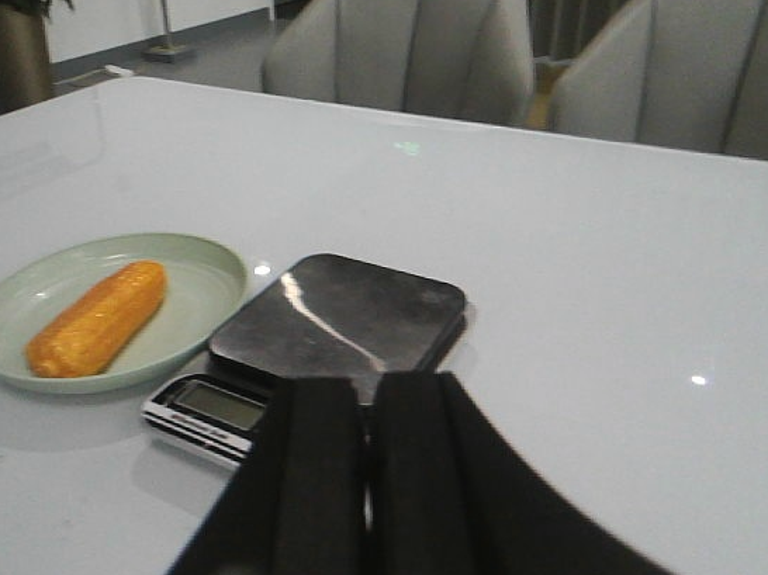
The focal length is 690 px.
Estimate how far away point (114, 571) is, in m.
0.346
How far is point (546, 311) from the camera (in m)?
0.532
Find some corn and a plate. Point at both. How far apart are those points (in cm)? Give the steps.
Corn: at (80, 342), depth: about 44.7 cm
Plate: at (206, 274), depth: about 57.2 cm
Gap in the image plane: about 6.5 cm
Depth gap = 57.2 - 44.7 = 12.5 cm
Straight-line distance = sqrt(gap in the image plane^2 + depth gap^2) = sqrt(6.5^2 + 12.5^2) = 14.1 cm
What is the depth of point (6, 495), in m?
0.390
